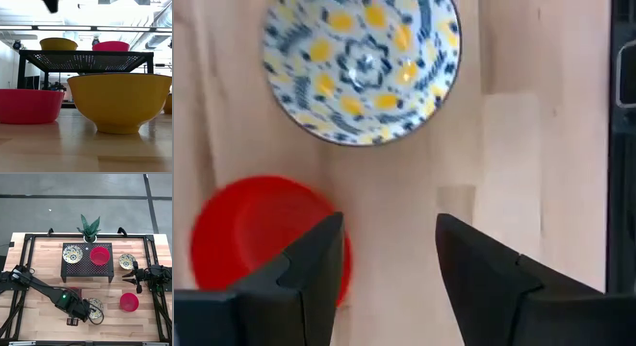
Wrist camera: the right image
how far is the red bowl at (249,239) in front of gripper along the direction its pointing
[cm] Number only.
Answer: 14.2
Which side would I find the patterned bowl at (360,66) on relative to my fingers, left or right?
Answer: left
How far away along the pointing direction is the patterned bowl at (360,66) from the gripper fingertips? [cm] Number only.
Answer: 15.6
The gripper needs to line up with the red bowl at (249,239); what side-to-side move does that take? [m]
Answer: left by 0.115
